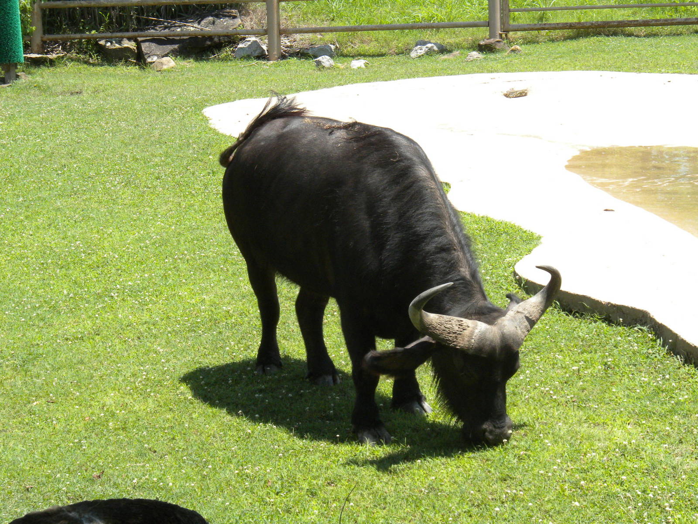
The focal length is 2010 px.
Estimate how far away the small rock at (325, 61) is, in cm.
2260.0
